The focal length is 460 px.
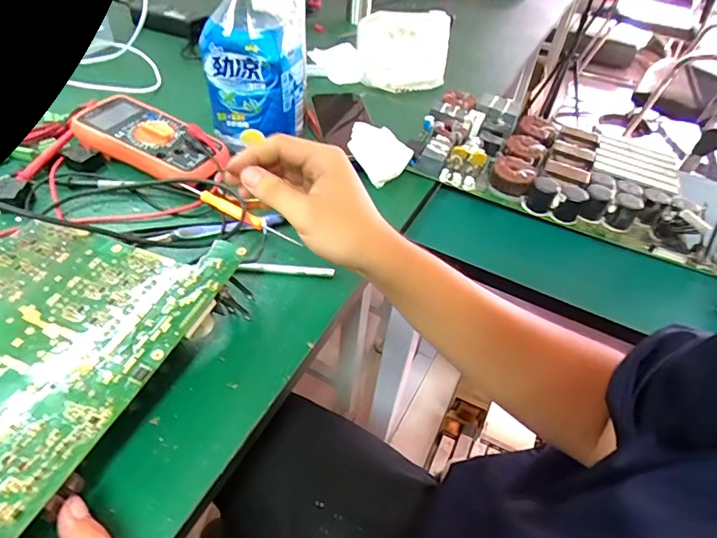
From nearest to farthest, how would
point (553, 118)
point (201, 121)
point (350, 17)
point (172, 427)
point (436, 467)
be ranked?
point (172, 427), point (201, 121), point (436, 467), point (350, 17), point (553, 118)

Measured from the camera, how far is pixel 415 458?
96.4 centimetres

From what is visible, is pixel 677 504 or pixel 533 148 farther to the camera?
pixel 533 148

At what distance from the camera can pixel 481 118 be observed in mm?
625

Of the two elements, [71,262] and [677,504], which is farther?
[71,262]

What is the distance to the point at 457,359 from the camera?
370mm

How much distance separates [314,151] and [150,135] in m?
0.288

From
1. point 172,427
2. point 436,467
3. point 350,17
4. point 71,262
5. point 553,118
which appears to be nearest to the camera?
point 172,427

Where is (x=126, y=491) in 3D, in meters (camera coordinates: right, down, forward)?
(-0.147, 0.141, 0.294)

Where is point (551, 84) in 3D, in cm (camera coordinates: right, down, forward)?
(89.0, -84.9, 213.2)

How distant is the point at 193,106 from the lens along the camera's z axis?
26.54 inches

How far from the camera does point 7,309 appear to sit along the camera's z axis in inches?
13.02

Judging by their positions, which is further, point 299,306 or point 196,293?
point 299,306

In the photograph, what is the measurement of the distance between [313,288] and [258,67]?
24.8 centimetres

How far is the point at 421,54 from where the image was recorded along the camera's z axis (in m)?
0.725

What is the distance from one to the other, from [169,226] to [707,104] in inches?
68.88

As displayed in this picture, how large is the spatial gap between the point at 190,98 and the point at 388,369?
1.734 ft

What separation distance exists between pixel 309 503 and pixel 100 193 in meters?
0.397

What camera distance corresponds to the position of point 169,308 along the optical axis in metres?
0.324

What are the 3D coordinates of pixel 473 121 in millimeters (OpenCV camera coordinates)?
(157, -200, 628)

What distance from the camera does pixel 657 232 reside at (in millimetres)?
508

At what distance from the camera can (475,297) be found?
14.08 inches

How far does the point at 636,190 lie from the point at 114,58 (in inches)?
31.38
